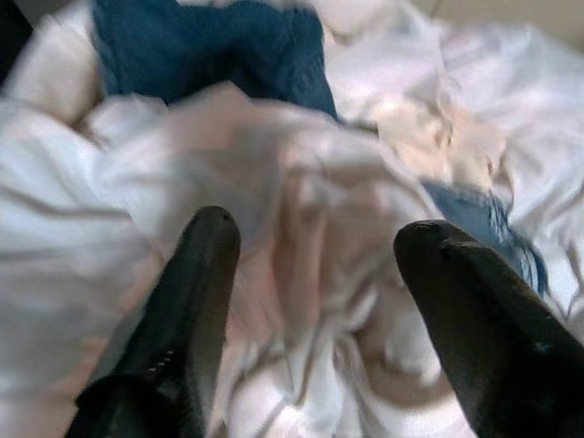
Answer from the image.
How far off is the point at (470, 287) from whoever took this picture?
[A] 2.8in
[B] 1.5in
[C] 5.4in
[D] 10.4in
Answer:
[A]
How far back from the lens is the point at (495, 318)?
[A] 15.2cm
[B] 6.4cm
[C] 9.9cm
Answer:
[B]
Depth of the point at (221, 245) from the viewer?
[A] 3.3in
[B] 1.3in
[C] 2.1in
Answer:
[A]
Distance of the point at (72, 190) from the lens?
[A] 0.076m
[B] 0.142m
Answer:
[B]
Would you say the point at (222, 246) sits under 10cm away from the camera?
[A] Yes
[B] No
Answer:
[A]
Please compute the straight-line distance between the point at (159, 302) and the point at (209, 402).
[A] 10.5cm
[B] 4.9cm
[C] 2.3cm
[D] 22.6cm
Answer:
[C]
